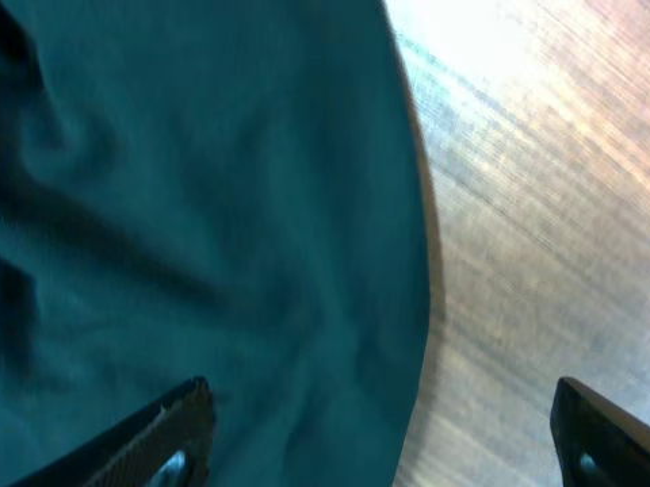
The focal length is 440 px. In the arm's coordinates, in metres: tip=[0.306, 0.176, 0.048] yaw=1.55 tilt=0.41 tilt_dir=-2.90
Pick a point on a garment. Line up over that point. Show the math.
Garment: pixel (188, 221)
Where the gripper would land: (402, 329)
Error right in the image ≈ -0.078 m
Error up in the image ≈ 0.037 m
Image right, in the arm's axes = (cos(yaw), sin(yaw)) = (cos(1.55), sin(1.55)) = (0.021, 1.000)
Image up, in the arm's axes = (-sin(yaw), cos(yaw)) = (-1.000, 0.021)
Move = error right × image right + error up × image up = -0.078 × (0.021, 1.000) + 0.037 × (-1.000, 0.021) = (-0.039, -0.077) m
New position = tip + move = (0.306, 0.176) + (-0.039, -0.077) = (0.267, 0.099) m
Distance to move = √((-0.039)² + (-0.077)²) = 0.086 m
Lined up before the move (within 0.02 m)? 0.086 ≥ 0.02, so no
